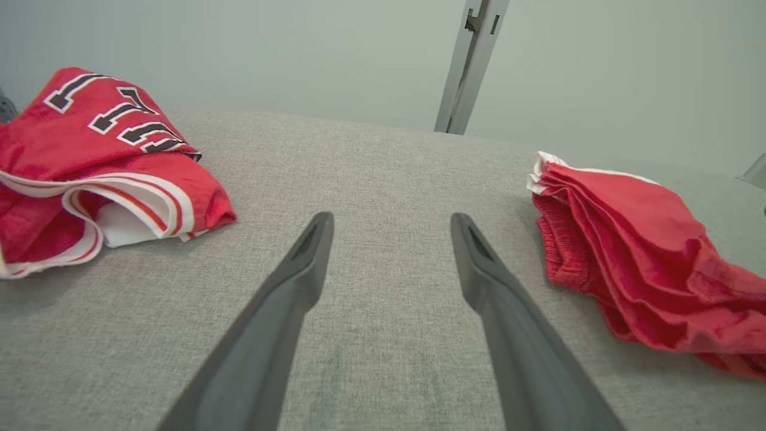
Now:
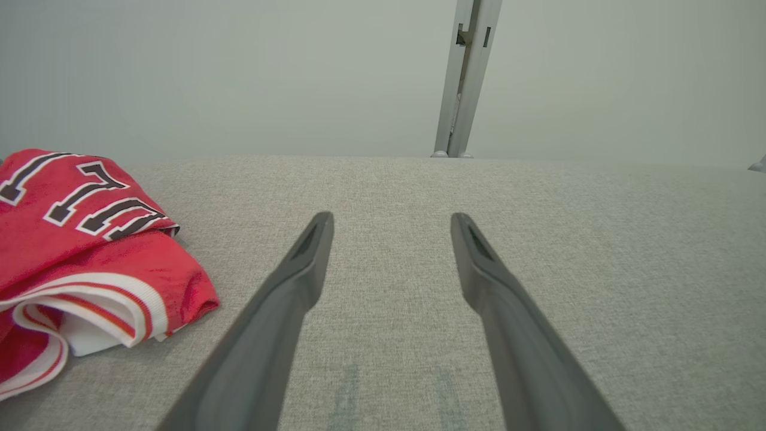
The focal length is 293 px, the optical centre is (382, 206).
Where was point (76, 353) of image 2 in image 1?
[110, 244]
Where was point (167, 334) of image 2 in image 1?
[191, 236]
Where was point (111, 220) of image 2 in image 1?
[147, 136]
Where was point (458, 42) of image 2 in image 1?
[467, 27]
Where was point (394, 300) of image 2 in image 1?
[387, 231]
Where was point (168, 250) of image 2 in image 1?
[194, 169]
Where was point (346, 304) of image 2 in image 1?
[345, 230]
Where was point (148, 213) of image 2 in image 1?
[175, 138]
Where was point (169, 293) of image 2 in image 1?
[197, 198]
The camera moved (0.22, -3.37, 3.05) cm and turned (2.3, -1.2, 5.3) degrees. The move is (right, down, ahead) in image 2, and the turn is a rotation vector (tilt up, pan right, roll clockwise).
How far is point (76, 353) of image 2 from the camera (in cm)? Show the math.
Match in image 1: (110, 244)
Lens distortion: too large to triangulate
Estimated depth: about 15.0 cm
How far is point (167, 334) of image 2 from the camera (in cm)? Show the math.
Match in image 1: (191, 236)
Lens distortion: small
Corrected for the turn = (191, 236) rotated by (-2.3, 1.2, -5.3) degrees = (203, 265)
Disparity in y = 265 - 334 = -69 px
Pixels from centre = 265 - 206 = 59 px
Depth = (focal length * move down - pixels from centre * move ahead) / disparity = (293 * (-3.37) - 59 * 3.05) / (-69) = (-987.41 - 179.95) / (-69) = -1167.36 / (-69) = 16.9 cm
